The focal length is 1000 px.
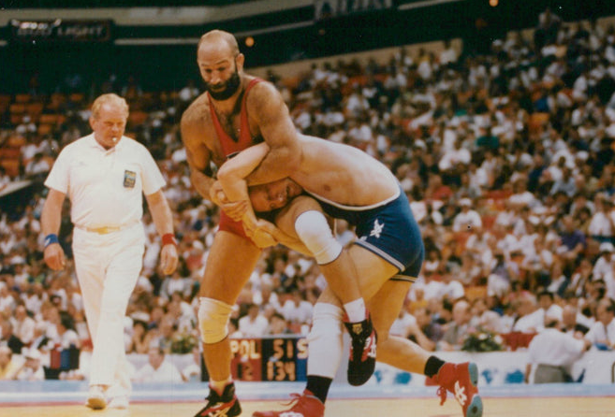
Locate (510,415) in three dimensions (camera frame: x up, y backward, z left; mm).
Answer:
(-983, -4742, -963)

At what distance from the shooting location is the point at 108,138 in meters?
4.42

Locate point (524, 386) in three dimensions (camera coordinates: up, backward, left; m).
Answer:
(-1.26, -7.04, -1.53)

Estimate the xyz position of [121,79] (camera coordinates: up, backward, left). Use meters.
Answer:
(1.13, -8.83, 1.64)

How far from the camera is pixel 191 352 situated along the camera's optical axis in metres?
7.46

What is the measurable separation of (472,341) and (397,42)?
8.03 metres

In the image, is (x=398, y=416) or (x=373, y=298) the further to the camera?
(x=398, y=416)

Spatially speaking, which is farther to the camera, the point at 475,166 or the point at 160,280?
the point at 475,166

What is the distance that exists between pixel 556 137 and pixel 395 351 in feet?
24.2

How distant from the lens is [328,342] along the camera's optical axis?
349 centimetres

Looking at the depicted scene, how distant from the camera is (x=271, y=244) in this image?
373 centimetres

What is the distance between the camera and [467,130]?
11342 millimetres

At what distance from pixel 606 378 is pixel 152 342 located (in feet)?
11.0

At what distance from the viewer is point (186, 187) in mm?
8705

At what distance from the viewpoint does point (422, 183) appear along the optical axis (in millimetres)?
10573

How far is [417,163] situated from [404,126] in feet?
3.90

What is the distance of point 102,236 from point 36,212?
4.66m

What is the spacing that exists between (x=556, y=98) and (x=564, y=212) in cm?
214

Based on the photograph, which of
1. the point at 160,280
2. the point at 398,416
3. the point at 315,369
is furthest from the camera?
the point at 160,280

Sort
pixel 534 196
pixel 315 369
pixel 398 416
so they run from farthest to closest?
pixel 534 196 > pixel 398 416 > pixel 315 369

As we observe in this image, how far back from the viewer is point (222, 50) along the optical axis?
3.50 meters

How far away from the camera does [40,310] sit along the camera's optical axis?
26.9ft

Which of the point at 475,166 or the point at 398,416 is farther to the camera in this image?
the point at 475,166
